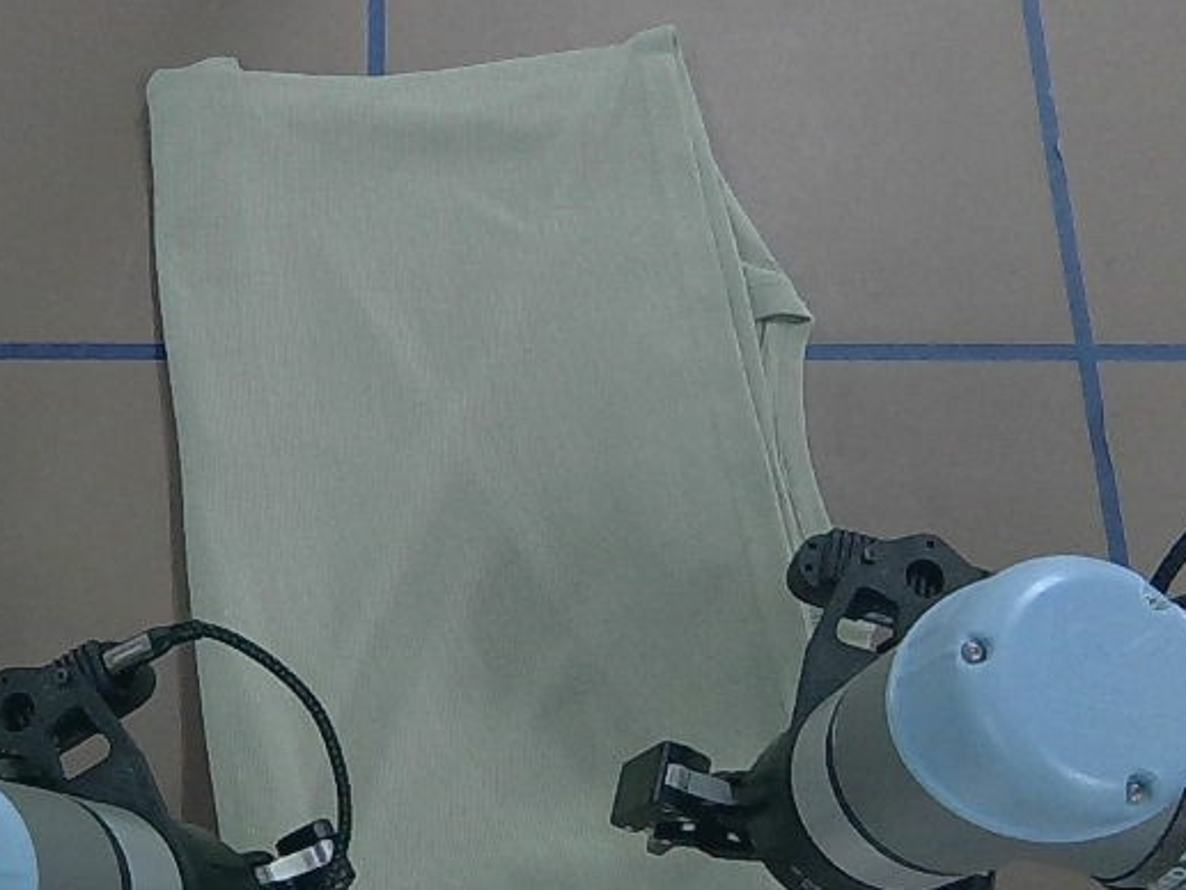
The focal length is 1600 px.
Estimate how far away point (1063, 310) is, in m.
0.909
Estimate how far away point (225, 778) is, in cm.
76.6
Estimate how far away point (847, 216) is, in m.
0.934
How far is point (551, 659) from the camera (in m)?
0.827
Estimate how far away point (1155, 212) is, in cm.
93.6
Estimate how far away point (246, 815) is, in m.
0.752
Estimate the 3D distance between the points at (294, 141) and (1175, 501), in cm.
52.8
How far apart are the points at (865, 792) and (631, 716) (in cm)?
32.0
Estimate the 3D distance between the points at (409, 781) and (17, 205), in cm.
41.3
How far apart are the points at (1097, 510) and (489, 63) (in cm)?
43.3
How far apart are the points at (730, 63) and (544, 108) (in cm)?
12.6
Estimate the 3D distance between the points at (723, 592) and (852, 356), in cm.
16.6
